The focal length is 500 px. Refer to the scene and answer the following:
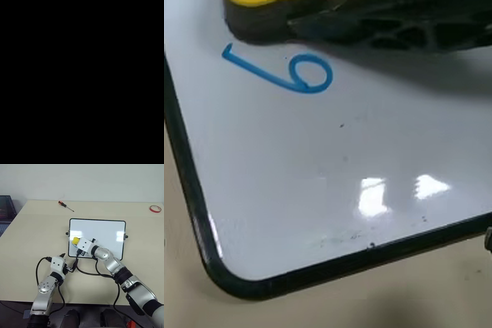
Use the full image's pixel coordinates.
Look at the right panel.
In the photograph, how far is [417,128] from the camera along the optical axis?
14.2 centimetres

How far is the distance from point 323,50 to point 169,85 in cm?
4.5

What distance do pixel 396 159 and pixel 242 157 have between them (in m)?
0.042

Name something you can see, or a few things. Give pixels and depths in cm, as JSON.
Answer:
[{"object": "blue loop drawing", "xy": [294, 70], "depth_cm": 14.3}]

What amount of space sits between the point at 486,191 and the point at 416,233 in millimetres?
24

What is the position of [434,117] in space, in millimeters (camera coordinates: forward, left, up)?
(144, -30, 13)

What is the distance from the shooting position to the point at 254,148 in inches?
5.22

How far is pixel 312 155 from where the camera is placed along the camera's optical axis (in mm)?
134

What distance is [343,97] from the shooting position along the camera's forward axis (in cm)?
14.2

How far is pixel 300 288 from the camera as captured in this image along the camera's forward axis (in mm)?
124

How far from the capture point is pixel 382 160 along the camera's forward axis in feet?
0.448

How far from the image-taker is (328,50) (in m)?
0.147

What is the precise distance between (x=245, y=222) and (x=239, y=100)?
34 millimetres

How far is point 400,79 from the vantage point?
14.7 centimetres

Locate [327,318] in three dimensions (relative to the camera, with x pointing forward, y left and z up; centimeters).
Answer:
(12.2, 0.0, -3.9)
